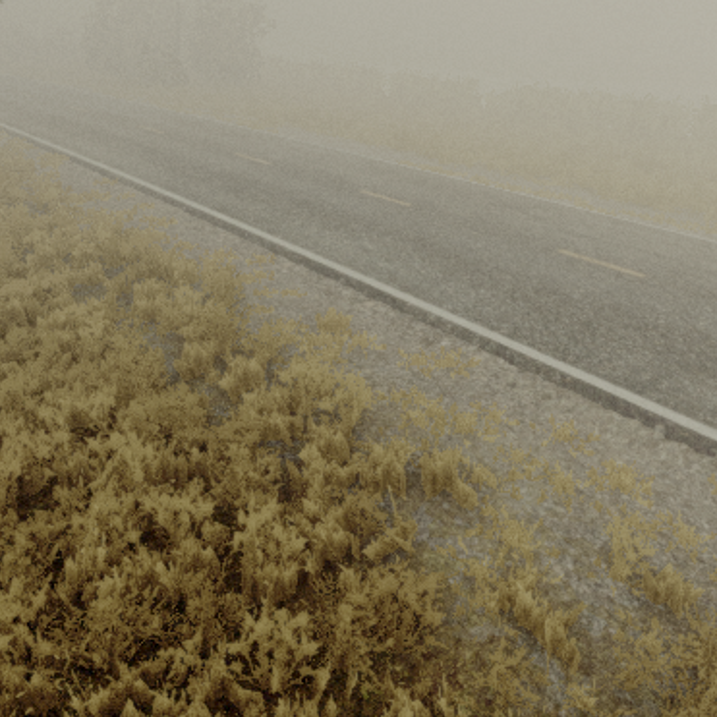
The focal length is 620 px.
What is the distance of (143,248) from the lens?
31.7 ft

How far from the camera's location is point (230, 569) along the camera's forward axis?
17.5 ft

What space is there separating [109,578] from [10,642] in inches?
27.9

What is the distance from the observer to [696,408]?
7.35 metres

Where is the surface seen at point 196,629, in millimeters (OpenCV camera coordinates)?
(-1138, 1808, 4528)

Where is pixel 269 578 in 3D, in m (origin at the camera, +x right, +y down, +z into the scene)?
(-0.69, 1.60, 4.94)

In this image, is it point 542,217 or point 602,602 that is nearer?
point 602,602

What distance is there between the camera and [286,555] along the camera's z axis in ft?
16.6

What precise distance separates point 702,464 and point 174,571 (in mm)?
5158

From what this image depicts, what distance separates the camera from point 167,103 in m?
28.1

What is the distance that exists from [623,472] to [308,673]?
3.50m

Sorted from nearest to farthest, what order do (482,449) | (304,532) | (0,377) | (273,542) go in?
1. (273,542)
2. (304,532)
3. (482,449)
4. (0,377)

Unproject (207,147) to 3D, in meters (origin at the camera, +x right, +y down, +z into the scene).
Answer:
(-4.61, -6.44, 17.74)

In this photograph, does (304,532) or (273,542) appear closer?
(273,542)

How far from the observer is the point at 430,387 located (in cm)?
759

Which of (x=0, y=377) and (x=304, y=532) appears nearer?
(x=304, y=532)

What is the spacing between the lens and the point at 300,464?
6.28 m

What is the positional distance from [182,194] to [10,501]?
9667 mm

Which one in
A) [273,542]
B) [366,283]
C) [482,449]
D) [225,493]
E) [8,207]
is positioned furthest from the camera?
[8,207]

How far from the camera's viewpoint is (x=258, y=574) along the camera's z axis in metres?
4.93

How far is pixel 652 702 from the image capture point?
460 cm

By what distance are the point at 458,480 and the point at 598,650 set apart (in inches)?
60.3

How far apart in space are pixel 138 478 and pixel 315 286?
5138mm
